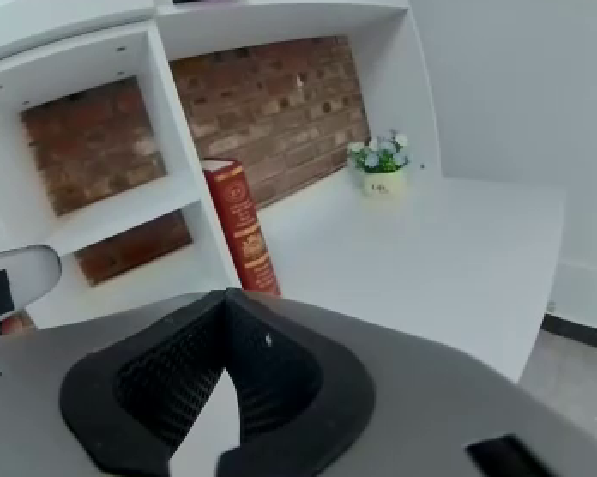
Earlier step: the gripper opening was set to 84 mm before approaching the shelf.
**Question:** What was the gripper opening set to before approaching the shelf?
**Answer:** The gripper opening was set to 84 mm.

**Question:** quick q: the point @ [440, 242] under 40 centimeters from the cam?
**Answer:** no

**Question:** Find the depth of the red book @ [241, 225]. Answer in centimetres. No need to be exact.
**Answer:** 39

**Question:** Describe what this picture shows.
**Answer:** A gripper with black fingers is in front of a white desk and shelf unit that holds a red book and a small pot of flowers, with brick-patterned panels behind.

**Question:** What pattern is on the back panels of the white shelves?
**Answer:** Brick pattern

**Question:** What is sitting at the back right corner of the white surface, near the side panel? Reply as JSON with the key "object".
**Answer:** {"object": "small pot of flowers"}

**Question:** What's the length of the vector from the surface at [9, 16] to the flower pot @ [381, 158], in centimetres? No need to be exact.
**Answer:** 80

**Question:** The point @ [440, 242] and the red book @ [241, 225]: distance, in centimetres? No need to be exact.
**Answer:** 41

